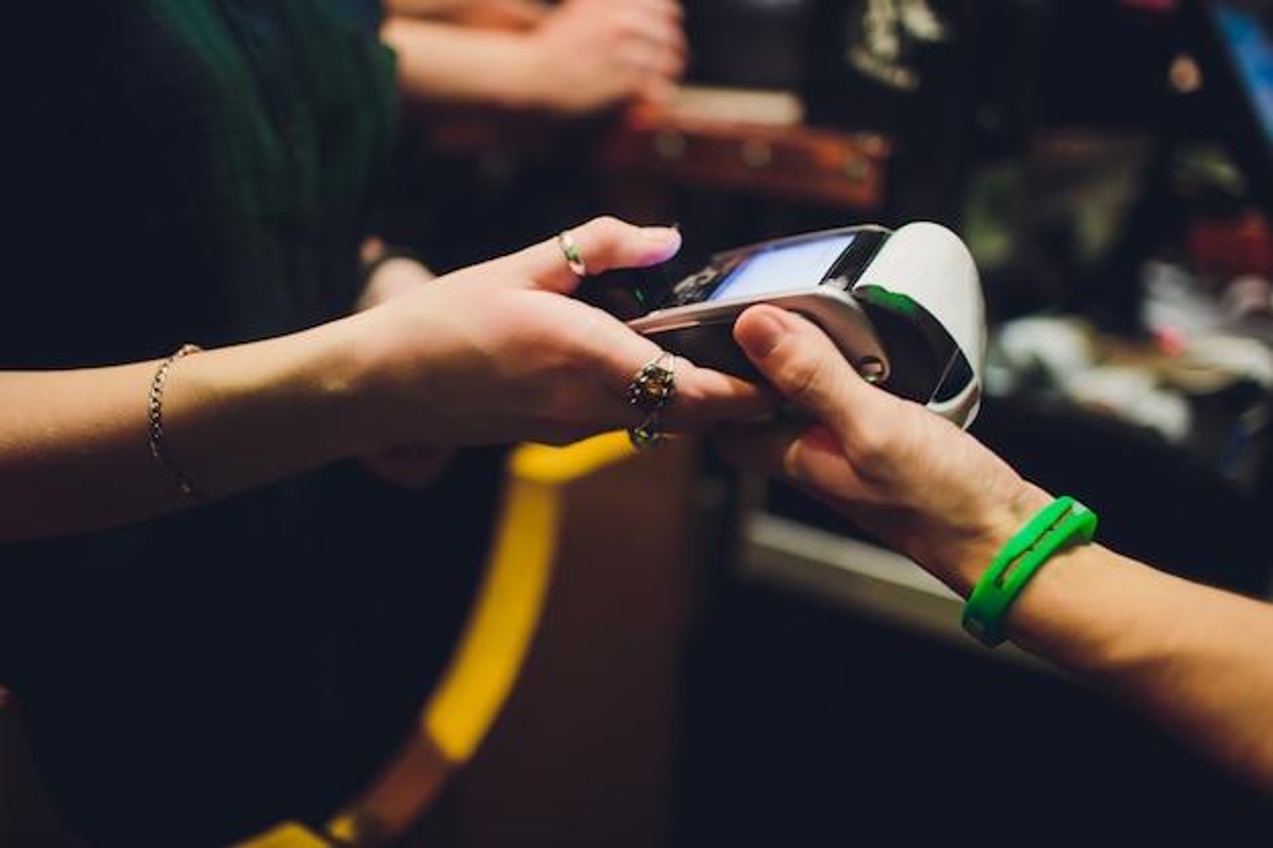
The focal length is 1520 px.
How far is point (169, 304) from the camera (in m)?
0.60
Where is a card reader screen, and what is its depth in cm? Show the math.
Location: (783, 267)
Edge pixels: (708, 297), (855, 236)
Apparent span = √((855 - 708)² + (297 - 236)²) = 159 px
Actual span ≈ 6.2 cm
Distance = focal length · actual span / apparent span = 1520 · 6.2 / 159 = 59.3 cm
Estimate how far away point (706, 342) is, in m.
0.57
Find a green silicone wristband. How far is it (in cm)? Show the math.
Location: (1023, 564)
Edge pixels: (966, 629), (1076, 501)
Apparent span = √((1076 - 966)² + (629 - 501)²) = 169 px
Actual span ≈ 6.2 cm
Distance = focal length · actual span / apparent span = 1520 · 6.2 / 169 = 55.8 cm
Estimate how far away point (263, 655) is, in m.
0.70
